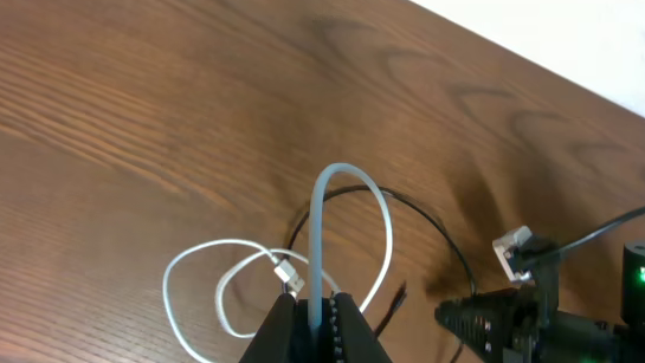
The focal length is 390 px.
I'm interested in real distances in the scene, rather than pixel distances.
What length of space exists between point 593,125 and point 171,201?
1.952 ft

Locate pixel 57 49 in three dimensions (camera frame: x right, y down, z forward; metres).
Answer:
(-0.277, -0.139, 0.392)

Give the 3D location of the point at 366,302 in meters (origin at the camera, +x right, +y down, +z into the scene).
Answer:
(0.049, 0.134, 0.430)

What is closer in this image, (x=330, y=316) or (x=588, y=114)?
(x=330, y=316)

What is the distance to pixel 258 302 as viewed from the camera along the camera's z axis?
15.78 inches

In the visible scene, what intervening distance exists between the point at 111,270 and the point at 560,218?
0.551 m

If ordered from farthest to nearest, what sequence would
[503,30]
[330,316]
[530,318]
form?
[503,30]
[530,318]
[330,316]

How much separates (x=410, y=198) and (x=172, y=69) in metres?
0.312

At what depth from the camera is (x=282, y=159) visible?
435 millimetres

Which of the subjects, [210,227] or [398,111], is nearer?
[210,227]

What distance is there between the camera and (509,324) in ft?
1.111

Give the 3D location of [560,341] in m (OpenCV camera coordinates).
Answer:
(0.197, 0.132, 0.320)

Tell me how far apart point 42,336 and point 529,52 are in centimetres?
67.1

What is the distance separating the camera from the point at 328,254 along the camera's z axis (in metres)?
0.429

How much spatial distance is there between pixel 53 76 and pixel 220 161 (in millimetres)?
190

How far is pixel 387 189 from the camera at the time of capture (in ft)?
1.520

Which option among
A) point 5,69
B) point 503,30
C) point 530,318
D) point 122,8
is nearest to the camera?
point 530,318

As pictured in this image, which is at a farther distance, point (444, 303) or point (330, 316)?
point (444, 303)

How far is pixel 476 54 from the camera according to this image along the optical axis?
536 mm

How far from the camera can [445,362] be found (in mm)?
443

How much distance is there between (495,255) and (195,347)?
1.201ft

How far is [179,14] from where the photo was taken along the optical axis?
434mm

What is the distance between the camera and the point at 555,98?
561 mm
